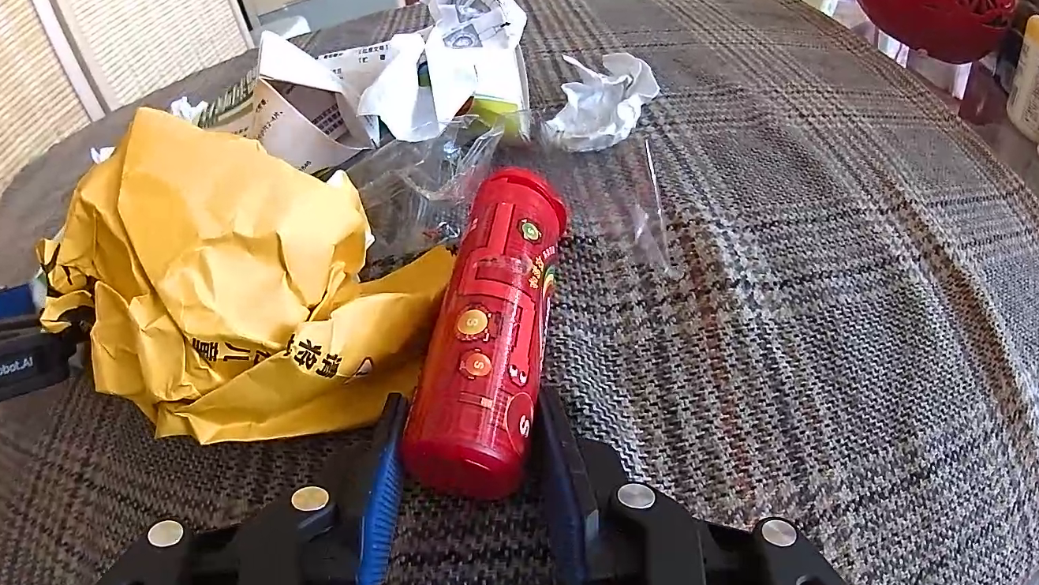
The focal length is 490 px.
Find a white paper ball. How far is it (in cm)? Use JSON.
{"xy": [602, 99], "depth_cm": 20.3}
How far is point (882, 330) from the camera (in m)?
0.114
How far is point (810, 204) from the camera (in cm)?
15.6
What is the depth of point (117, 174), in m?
0.103
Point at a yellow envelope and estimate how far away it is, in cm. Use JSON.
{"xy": [215, 285], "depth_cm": 9.9}
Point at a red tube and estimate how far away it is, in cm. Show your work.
Pixel: (491, 324)
Edge pixels: (436, 322), (543, 342)
Apparent size = sqrt((543 - 436)**2 + (342 - 322)**2) = 109 px
Actual size ~ 2.6 cm
Distance = focal length * actual size / apparent size = 490 * 2.6 / 109 = 11.7 cm
